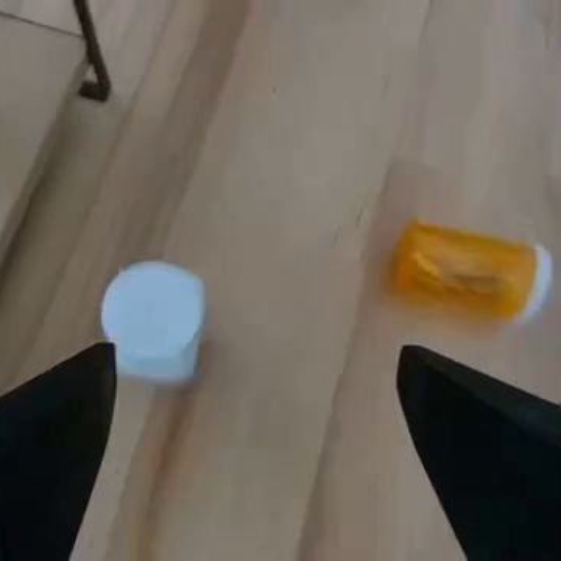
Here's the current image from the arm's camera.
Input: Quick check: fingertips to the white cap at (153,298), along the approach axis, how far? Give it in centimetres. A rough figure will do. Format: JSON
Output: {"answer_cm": 8}
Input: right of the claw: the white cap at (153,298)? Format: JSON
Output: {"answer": false}
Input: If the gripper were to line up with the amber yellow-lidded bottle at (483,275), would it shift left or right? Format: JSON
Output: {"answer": "right"}
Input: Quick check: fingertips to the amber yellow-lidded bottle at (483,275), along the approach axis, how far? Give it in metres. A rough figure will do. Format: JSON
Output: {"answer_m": 0.14}
